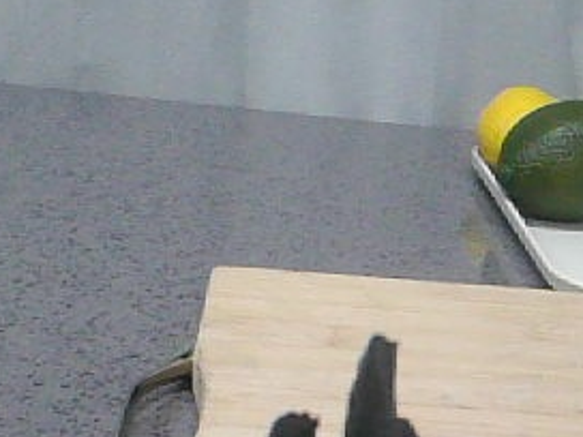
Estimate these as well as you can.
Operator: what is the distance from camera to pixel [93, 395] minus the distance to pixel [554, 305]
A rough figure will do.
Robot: -71 mm
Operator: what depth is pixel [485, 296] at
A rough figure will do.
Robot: 418 mm
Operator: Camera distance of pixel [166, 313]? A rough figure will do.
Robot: 415 mm
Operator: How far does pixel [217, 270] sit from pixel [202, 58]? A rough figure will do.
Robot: 372 mm
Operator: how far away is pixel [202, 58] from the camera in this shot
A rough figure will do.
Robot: 766 mm
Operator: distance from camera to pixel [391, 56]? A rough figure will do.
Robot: 767 mm
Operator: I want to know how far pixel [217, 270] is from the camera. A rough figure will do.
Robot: 421 mm
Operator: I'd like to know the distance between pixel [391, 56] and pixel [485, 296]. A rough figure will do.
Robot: 380 mm
